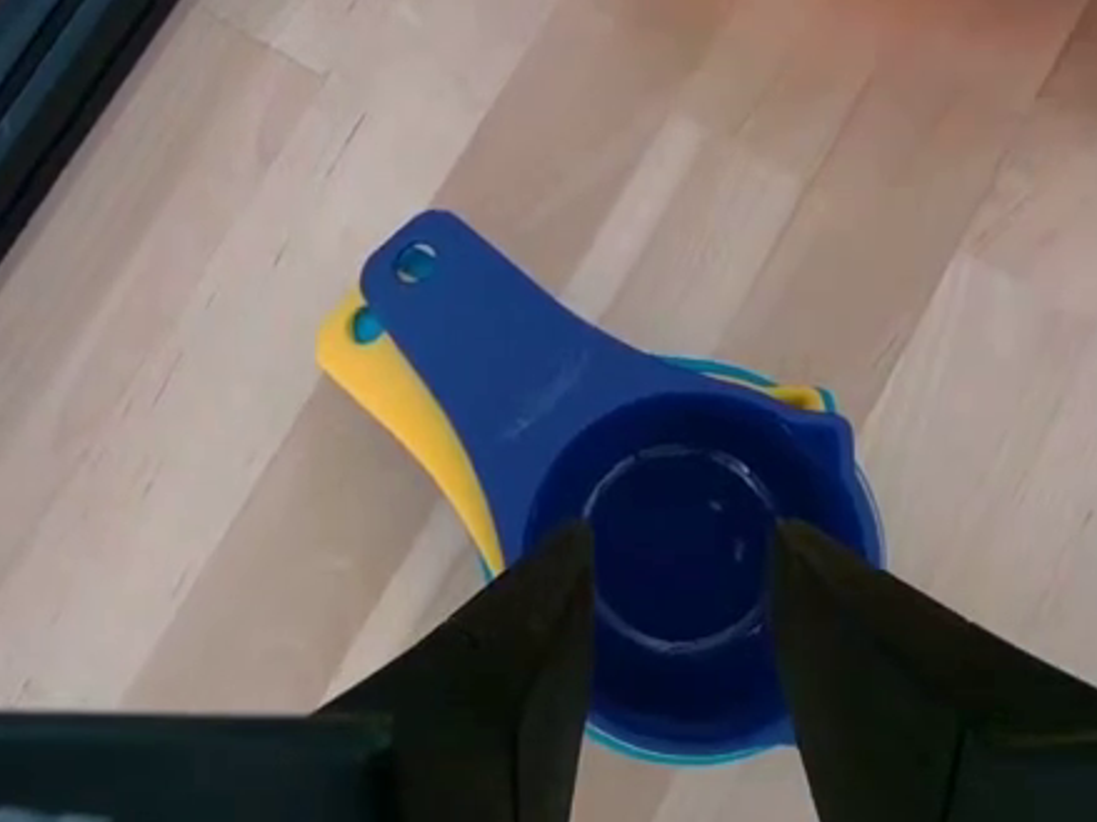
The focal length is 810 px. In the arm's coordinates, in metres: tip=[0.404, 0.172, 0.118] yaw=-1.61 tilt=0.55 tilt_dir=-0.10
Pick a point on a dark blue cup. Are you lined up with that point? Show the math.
Dark blue cup: at (620, 490)
Going straight down, the gripper lands at: (637, 559)
Offset right in the image ≈ -0.004 m
Offset up in the image ≈ 0.016 m
Image right, in the arm's axes = (cos(yaw), sin(yaw)) = (cos(-1.61), sin(-1.61)) = (-0.039, -0.999)
Image up, in the arm's axes = (-sin(yaw), cos(yaw)) = (0.999, -0.039)
Move = offset right × image right + offset up × image up = -0.004 × (-0.039, -0.999) + 0.016 × (0.999, -0.039) = (0.016, 0.003) m
Target = tip + move = (0.404, 0.172) + (0.016, 0.003) = (0.420, 0.175) m
Length of the move = √(0.016² + 0.003²) = 0.016 m
Lined up (within 0.02 m)? 0.016 < 0.02, so yes
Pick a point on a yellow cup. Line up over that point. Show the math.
Yellow cup: at (396, 401)
Going straight down, the gripper lands at: (637, 559)
Offset right in the image ≈ -0.054 m
Offset up in the image ≈ 0.035 m
Image right, in the arm's axes = (cos(yaw), sin(yaw)) = (cos(-1.61), sin(-1.61)) = (-0.039, -0.999)
Image up, in the arm's axes = (-sin(yaw), cos(yaw)) = (0.999, -0.039)
Move = offset right × image right + offset up × image up = -0.054 × (-0.039, -0.999) + 0.035 × (0.999, -0.039) = (0.037, 0.053) m
Target = tip + move = (0.404, 0.172) + (0.037, 0.053) = (0.441, 0.225) m
Length of the move = √(0.037² + 0.053²) = 0.065 m
Lined up before moving (within 0.02 m)? 0.065 ≥ 0.02, so no
